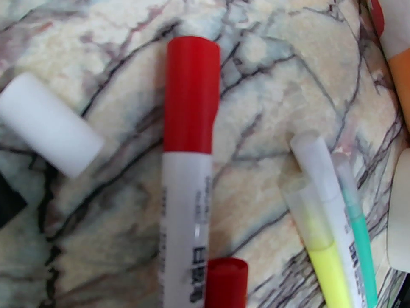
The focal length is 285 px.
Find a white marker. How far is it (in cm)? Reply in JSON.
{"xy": [184, 218], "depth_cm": 8.2}
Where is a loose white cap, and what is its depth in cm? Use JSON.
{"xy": [49, 124], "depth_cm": 6.6}
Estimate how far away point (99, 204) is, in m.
0.09
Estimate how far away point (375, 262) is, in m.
0.17
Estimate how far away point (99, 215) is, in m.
0.09
